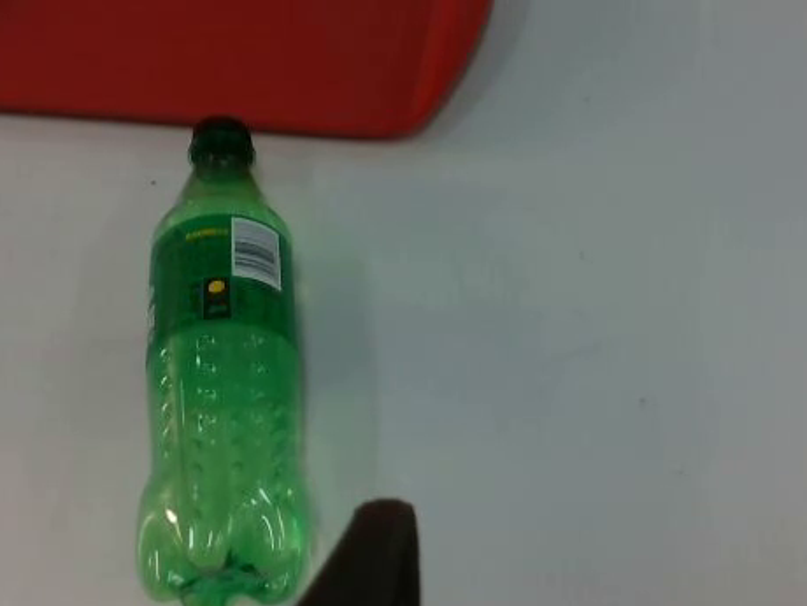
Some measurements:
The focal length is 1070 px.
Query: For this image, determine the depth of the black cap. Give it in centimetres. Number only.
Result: 51.7
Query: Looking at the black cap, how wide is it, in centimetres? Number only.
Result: 2.7
